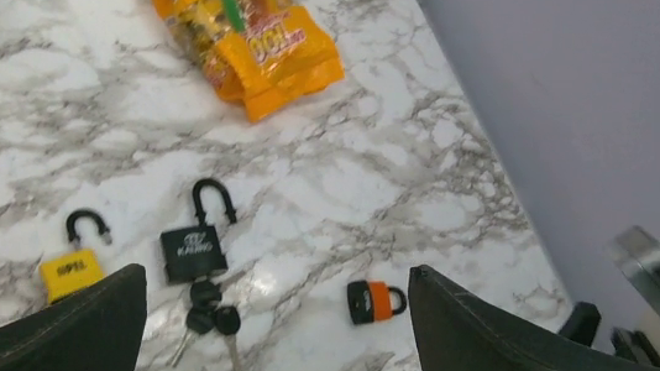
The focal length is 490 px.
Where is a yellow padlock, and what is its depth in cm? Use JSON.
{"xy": [72, 272], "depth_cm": 39.9}
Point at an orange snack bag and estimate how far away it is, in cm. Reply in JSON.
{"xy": [246, 26], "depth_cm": 51.1}
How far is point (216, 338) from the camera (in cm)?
45.7
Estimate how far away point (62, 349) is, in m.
0.096
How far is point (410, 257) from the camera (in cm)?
57.8
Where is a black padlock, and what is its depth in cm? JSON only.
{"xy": [194, 249], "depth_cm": 44.8}
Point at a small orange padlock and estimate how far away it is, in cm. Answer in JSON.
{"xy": [373, 302], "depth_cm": 51.0}
